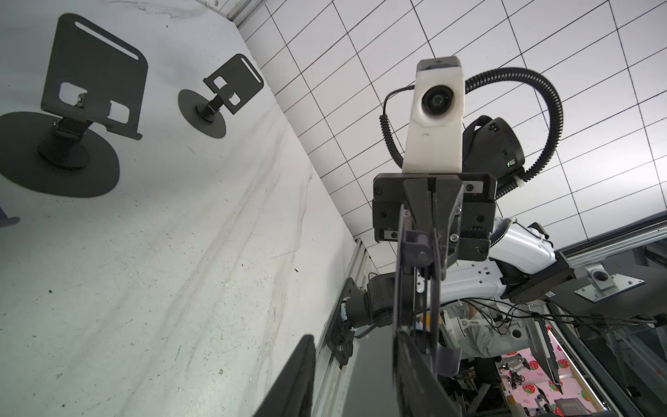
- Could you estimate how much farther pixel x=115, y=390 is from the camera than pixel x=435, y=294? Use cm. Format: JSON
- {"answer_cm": 9.1}
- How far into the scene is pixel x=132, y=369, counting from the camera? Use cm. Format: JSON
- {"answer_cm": 20.9}
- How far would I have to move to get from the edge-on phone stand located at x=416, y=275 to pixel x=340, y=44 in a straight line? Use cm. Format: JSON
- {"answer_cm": 70.3}
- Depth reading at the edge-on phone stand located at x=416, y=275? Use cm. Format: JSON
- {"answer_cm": 11.0}
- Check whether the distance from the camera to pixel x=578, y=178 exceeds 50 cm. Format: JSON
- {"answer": true}
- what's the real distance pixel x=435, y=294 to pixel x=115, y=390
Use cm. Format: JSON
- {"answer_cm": 27.2}
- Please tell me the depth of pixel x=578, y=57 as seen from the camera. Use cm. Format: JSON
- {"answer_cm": 53.5}
